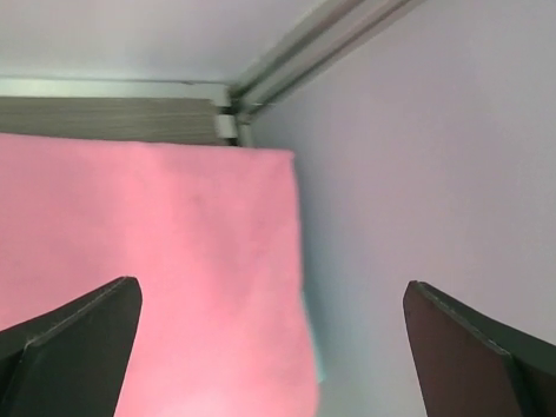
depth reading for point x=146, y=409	27.6 cm.
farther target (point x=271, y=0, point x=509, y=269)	Point x=271, y=0.
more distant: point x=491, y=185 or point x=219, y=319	Point x=219, y=319.
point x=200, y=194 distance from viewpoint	33.3 cm.
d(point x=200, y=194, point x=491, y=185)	19.1 cm.
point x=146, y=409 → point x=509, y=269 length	23.3 cm.
